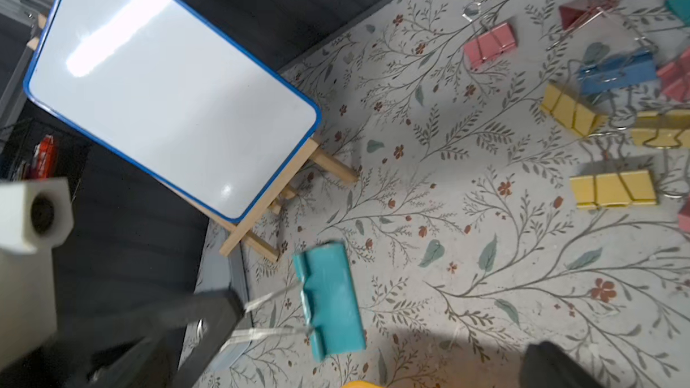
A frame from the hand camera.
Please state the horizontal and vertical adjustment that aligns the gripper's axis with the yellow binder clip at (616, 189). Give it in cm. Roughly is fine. 20 cm to the right, then 7 cm down
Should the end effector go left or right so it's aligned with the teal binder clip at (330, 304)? left
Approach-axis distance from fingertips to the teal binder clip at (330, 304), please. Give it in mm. around 73 mm
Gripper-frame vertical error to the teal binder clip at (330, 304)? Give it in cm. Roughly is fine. 6 cm down
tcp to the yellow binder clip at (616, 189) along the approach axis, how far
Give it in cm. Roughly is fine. around 18 cm
